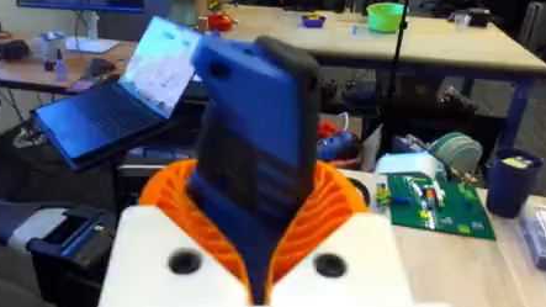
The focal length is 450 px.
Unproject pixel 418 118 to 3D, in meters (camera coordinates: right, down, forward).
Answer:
(0.803, -0.194, 2.560)

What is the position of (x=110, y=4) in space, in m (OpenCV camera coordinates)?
(-0.699, -0.642, 1.874)

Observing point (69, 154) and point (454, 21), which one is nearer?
point (69, 154)

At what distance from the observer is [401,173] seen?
3.144ft

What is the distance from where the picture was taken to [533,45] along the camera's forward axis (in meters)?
5.21

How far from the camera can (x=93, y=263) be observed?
0.36 metres

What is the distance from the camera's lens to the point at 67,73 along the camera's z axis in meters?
1.64

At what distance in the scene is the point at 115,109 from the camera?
3.667 feet

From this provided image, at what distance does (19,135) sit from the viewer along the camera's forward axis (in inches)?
112.06

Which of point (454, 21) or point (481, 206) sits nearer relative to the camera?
point (481, 206)

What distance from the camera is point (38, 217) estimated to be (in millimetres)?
399

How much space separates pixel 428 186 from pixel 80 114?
81.1 cm

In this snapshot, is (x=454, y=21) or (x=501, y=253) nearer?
(x=501, y=253)

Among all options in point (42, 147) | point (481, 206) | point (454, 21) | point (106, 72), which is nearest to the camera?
point (481, 206)

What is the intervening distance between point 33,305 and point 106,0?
5.707 ft

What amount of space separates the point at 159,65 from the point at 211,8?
5.488 ft

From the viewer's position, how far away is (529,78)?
2.26m

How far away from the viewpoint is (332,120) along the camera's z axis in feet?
4.54

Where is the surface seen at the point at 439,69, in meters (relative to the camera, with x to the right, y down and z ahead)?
(0.846, -0.431, 2.351)

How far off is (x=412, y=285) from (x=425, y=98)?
2438 mm

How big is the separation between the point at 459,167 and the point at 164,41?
32.24 inches

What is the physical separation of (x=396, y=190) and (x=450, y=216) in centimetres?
10.4

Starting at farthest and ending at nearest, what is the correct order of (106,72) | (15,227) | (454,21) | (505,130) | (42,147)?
(454,21) → (42,147) → (505,130) → (106,72) → (15,227)
